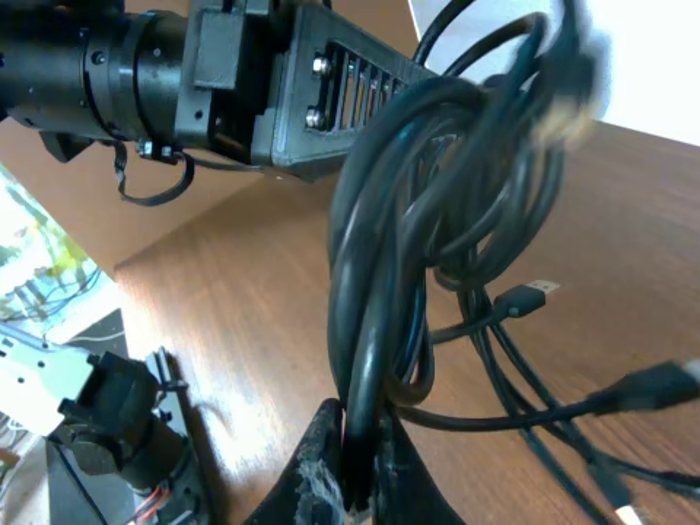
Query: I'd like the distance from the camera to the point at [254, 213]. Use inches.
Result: Somewhere near 36 in.
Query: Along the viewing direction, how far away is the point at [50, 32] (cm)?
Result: It's about 20 cm away.
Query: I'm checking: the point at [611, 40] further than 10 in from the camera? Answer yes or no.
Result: yes
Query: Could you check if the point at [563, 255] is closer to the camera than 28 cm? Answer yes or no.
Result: no
